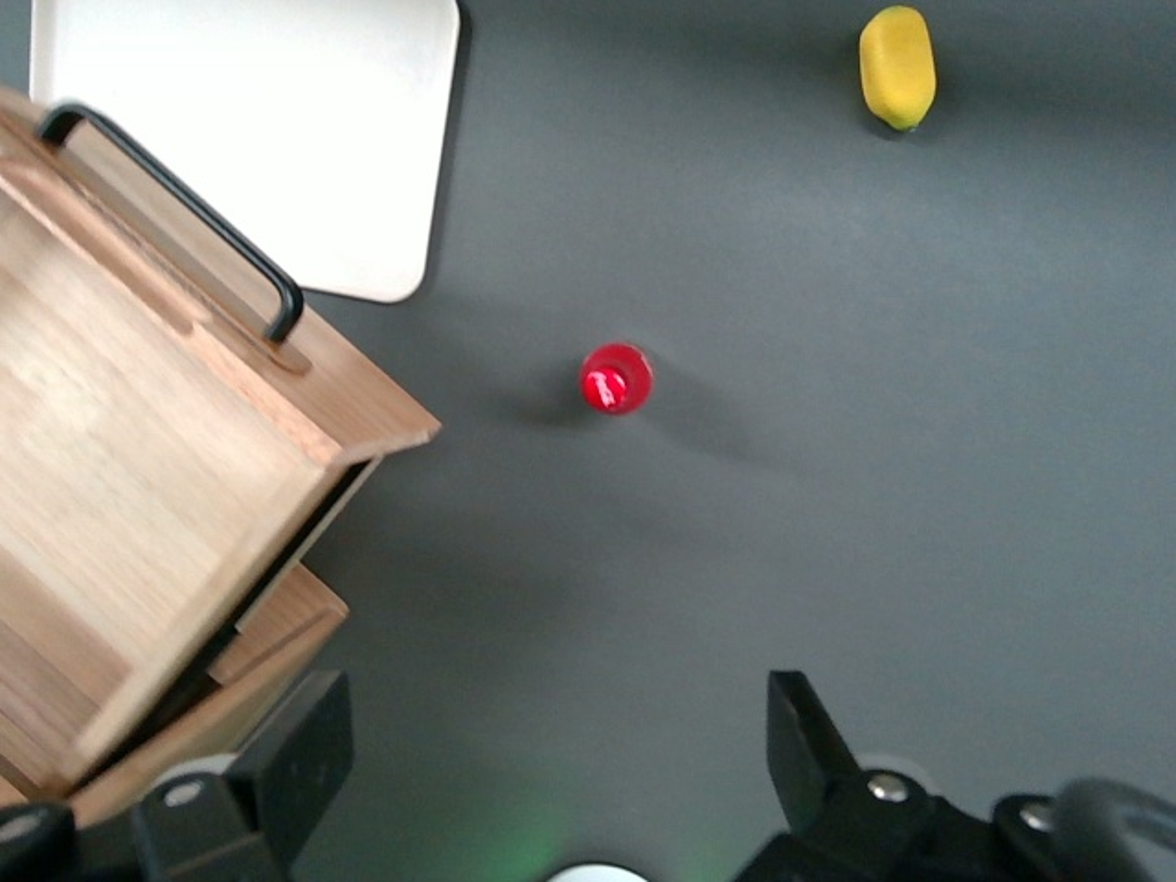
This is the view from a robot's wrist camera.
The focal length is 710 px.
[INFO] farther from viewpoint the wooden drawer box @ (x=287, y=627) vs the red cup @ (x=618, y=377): wooden drawer box
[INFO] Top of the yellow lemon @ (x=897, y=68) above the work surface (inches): 1.8
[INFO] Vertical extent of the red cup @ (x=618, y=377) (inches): 7.6
